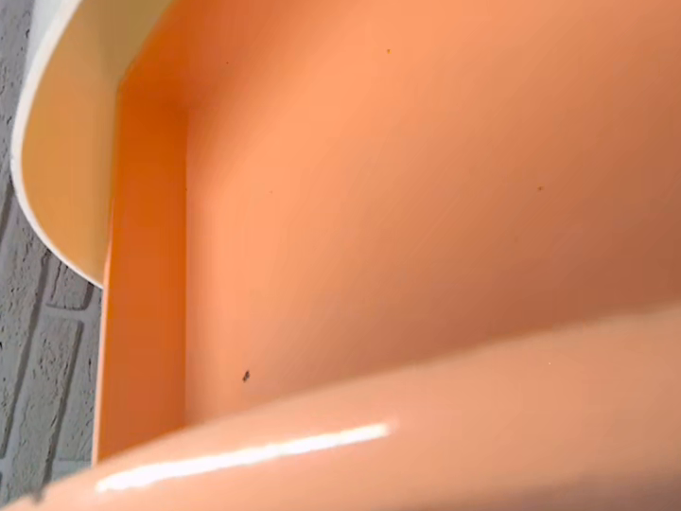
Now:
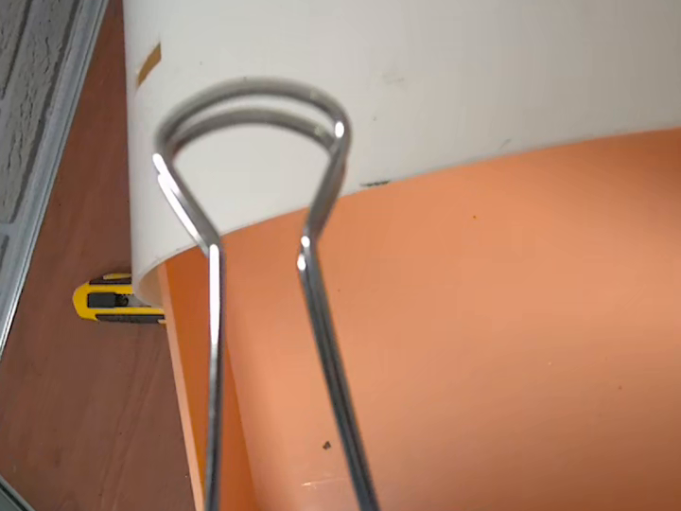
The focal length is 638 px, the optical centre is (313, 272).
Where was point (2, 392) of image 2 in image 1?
hidden
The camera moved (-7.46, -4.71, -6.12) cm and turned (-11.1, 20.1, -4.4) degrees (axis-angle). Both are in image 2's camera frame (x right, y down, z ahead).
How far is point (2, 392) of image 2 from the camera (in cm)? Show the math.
In image 1: hidden, so can't triangulate
Estimated depth: about 58.3 cm
